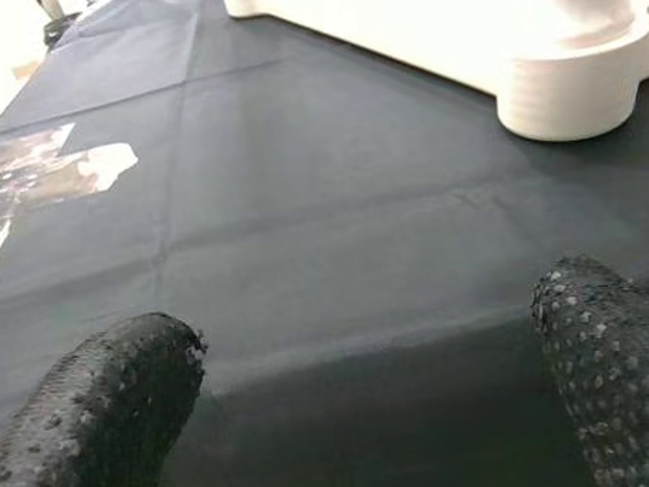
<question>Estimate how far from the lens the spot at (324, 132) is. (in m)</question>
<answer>0.286 metres.</answer>
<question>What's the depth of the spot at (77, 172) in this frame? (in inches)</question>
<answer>12.2 inches.</answer>
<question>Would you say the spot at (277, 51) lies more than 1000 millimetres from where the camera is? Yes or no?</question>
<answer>No.</answer>
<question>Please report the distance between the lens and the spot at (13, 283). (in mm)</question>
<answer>234 millimetres.</answer>
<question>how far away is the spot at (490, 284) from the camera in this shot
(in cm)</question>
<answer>17.6 centimetres.</answer>
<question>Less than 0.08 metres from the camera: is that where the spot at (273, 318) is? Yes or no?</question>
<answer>No.</answer>
